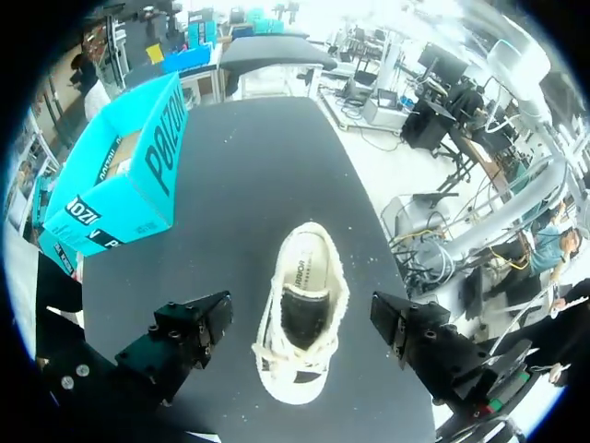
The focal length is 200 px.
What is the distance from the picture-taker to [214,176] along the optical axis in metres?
0.352

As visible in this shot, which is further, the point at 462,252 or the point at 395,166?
the point at 395,166

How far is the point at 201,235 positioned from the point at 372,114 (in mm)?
1888

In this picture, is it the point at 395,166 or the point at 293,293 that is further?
the point at 395,166

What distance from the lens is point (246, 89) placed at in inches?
69.10

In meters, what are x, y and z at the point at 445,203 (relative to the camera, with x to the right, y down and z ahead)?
(0.942, -0.170, 1.034)

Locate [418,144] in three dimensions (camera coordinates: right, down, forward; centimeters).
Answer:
(128.2, -95.1, 176.0)

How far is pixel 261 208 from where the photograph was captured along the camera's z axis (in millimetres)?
337

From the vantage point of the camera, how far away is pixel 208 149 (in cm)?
38.2

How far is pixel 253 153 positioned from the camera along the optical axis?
39.1 centimetres

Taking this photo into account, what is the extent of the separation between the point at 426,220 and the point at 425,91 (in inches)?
62.22

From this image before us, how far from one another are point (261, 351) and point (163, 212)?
0.856 feet

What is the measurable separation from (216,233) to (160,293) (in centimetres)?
14.4

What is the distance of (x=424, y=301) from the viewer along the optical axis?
842mm

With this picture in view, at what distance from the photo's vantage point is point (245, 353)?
232 mm

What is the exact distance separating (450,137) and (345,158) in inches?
84.25

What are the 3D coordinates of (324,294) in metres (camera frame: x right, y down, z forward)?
(0.024, 0.074, 0.211)

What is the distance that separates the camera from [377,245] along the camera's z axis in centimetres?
33.9

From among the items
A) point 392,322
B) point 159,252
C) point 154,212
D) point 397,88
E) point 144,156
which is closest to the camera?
point 392,322

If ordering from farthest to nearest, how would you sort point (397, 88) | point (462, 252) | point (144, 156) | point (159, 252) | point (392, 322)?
point (397, 88)
point (462, 252)
point (159, 252)
point (144, 156)
point (392, 322)

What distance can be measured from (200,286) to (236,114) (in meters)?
0.448

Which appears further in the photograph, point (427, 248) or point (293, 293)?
point (427, 248)

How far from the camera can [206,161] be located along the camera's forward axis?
1.197 feet
